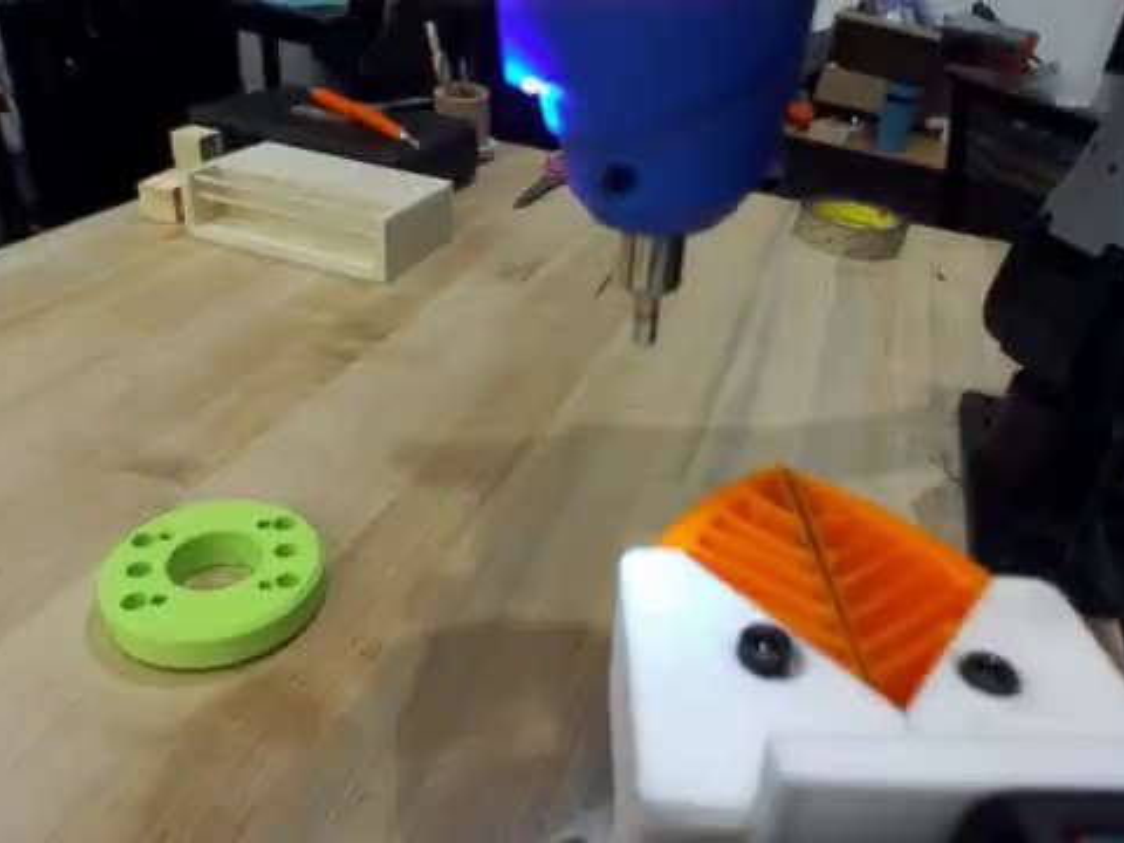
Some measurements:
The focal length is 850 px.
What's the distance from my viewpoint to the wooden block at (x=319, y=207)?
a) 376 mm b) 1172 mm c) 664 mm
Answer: c
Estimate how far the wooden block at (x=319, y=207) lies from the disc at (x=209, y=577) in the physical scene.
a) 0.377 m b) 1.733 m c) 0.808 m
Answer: a
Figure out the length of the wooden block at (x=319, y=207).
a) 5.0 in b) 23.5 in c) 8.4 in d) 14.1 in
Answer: c
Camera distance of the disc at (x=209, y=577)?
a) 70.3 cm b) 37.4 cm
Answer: b
